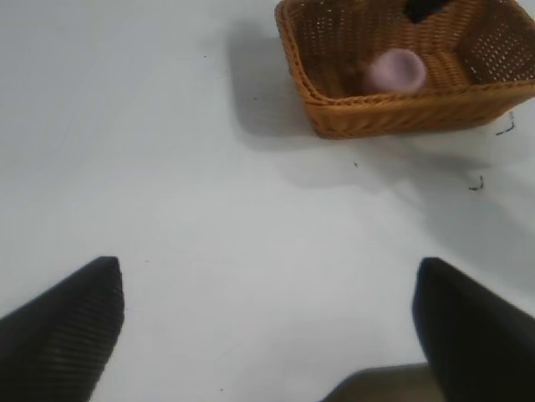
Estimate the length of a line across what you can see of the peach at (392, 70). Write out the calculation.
Real span ≈ 5.6 cm
Edges: (368, 70), (425, 70)
Apparent span = 425 - 368 = 57 px
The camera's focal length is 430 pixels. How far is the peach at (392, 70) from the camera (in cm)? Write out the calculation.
Depth = focal length * real span / apparent span = 430 * 5.6 / 57 = 42.2 cm
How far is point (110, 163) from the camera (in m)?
0.418
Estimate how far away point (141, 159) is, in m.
0.421
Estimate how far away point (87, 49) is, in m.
0.513
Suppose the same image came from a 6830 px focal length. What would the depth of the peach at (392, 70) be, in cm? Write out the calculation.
Depth = focal length * real span / apparent span = 6830 * 5.6 / 57 = 671.0 cm
